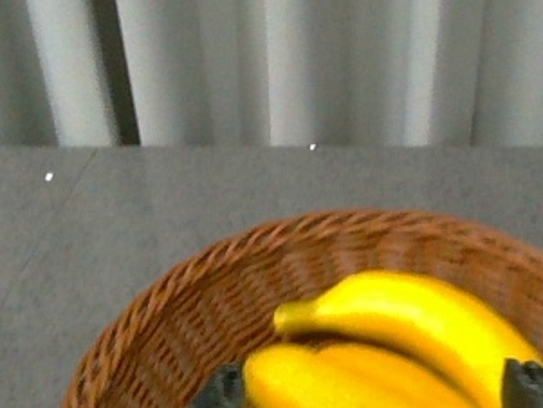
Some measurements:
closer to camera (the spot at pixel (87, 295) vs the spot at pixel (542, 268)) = the spot at pixel (542, 268)
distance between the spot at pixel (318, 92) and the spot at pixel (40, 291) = 27.8 cm
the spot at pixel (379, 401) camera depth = 28.1 cm
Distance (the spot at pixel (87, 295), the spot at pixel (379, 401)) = 23.6 cm
